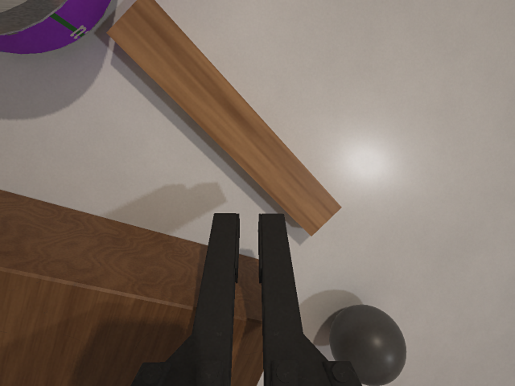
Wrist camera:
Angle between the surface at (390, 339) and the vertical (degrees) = 42
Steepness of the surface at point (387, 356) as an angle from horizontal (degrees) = 24
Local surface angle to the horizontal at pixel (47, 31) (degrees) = 90
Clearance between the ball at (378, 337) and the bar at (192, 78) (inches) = 2.2
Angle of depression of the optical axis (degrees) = 72
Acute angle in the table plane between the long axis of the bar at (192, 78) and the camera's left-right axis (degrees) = 46
